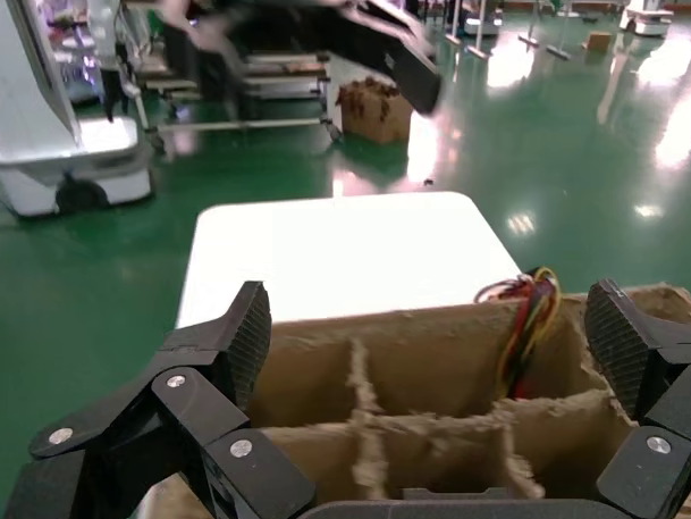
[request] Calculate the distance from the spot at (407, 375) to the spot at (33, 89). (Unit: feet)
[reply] 7.3
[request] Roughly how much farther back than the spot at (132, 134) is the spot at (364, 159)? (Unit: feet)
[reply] 1.7
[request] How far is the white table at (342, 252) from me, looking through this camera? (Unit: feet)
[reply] 3.0
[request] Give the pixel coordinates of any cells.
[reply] (429, 333)
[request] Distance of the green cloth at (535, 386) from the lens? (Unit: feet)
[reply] Green cloth not visible.
